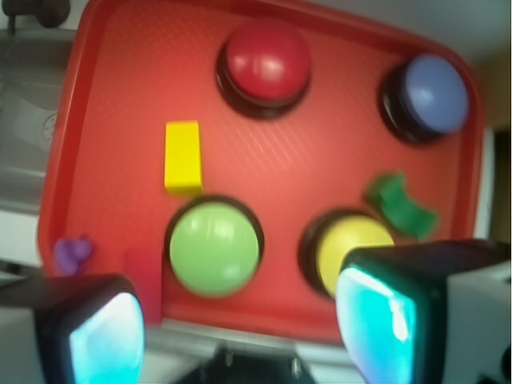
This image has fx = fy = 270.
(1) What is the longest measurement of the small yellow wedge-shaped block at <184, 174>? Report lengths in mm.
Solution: 64 millimeters.
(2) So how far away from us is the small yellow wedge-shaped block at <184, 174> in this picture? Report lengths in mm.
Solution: 217 millimeters.
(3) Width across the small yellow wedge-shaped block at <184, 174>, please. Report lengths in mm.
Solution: 30 millimeters.
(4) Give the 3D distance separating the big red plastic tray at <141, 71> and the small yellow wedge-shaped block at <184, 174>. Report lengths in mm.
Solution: 109 millimeters.
